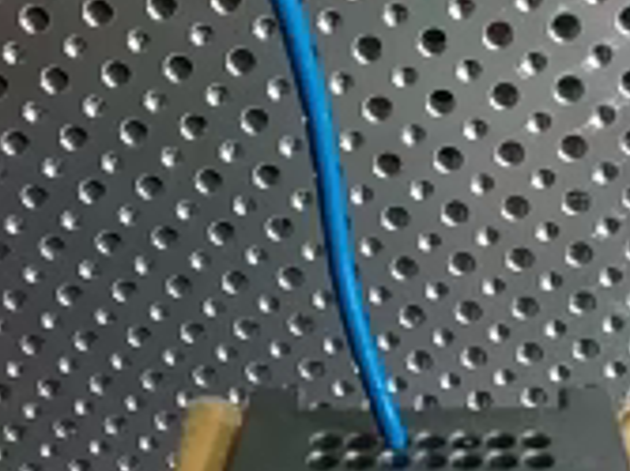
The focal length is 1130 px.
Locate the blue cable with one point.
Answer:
(318, 111)

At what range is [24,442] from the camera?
1.482ft

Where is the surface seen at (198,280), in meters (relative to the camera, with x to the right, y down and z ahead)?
(-0.041, 0.016, 0.402)

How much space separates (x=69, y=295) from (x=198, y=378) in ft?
0.18

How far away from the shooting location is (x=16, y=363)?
1.422 feet

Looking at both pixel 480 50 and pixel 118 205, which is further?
pixel 118 205

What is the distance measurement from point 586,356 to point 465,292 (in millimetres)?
52

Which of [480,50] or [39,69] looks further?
[39,69]

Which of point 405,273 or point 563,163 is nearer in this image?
point 563,163

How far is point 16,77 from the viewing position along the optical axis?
37.1cm

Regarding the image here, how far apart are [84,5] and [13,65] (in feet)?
0.11

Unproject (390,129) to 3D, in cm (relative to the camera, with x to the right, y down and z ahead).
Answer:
(2.4, -3.4, 36.3)

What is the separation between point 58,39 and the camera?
36.3 cm

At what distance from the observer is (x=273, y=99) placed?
1.192ft

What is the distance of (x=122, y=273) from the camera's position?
40.4 cm

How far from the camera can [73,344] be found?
1.391 feet

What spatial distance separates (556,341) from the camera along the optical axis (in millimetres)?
396
